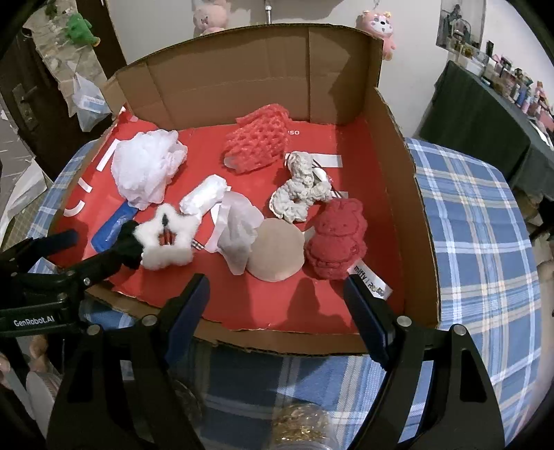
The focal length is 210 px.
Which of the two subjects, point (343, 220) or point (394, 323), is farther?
point (343, 220)

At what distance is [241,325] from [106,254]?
113 millimetres

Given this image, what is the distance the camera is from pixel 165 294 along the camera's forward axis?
0.162 meters

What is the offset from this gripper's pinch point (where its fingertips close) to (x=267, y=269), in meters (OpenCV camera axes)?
(-0.007, 0.001, 0.033)

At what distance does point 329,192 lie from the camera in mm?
183

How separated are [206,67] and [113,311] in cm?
29.8

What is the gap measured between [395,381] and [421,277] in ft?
0.246

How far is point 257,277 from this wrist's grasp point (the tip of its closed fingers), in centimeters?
3.9

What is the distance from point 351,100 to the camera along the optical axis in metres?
0.225

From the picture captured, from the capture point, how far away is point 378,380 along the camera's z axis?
115mm

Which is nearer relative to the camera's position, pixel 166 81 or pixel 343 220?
pixel 343 220

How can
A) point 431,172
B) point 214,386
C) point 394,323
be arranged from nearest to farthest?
1. point 394,323
2. point 214,386
3. point 431,172

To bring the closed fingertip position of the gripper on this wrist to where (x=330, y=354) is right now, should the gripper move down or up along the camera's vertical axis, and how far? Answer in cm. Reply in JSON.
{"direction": "down", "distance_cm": 3.8}

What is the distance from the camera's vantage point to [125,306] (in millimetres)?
128

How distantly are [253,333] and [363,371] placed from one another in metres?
0.089

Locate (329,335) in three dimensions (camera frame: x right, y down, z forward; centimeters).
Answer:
(3.8, 8.1, 13.2)

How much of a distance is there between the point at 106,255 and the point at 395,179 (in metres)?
0.223

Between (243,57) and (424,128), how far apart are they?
4.186 feet

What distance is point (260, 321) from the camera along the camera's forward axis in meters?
0.147

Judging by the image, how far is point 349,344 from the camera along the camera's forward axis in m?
0.110

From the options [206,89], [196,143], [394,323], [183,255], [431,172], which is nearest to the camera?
[394,323]

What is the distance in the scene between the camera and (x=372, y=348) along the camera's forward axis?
7.1 centimetres

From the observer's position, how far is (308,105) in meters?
0.245

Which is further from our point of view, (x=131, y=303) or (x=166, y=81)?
(x=166, y=81)

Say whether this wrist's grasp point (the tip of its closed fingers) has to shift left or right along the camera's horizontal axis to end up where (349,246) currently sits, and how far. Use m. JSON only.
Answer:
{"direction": "right", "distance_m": 0.050}

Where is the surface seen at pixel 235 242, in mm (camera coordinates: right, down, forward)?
(-29, 16, 153)

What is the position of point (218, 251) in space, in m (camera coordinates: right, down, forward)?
(-0.049, 0.026, 0.178)
